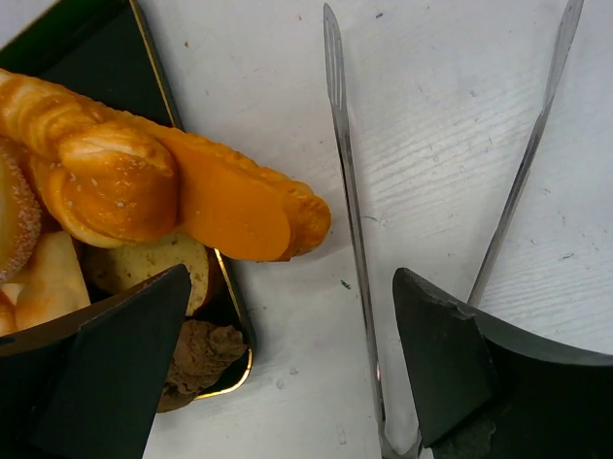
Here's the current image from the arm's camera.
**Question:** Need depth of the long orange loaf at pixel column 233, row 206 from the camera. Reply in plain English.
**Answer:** From where the picture was taken, the long orange loaf at pixel column 233, row 206 is about 20.1cm away.

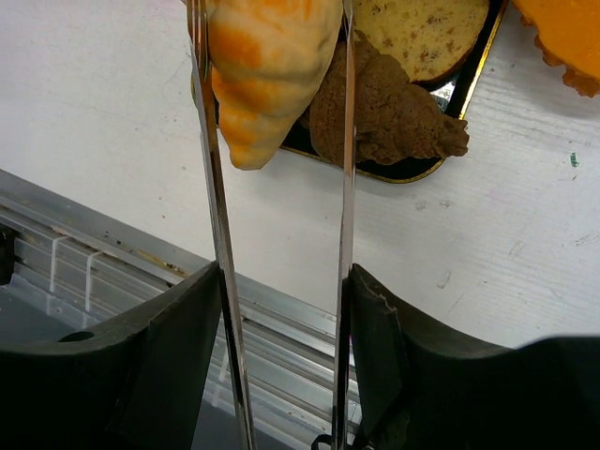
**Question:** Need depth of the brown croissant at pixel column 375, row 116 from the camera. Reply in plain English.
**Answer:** From where the picture was taken, the brown croissant at pixel column 375, row 116 is about 18.6cm away.

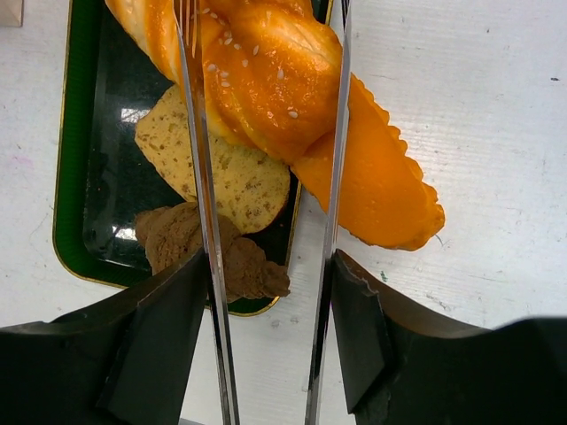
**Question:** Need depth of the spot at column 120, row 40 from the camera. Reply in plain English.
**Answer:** From where the picture was taken, the spot at column 120, row 40 is about 25.5cm away.

